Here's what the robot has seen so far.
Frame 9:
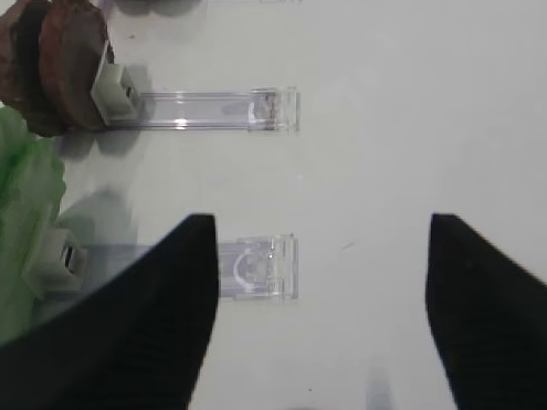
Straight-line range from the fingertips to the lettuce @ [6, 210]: 18.9 cm.
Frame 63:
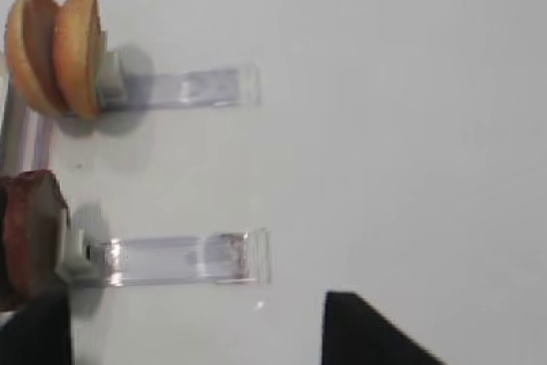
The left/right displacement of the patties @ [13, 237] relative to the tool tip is 10.7 cm to the left.
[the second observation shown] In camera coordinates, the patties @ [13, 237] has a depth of 39.3 cm.
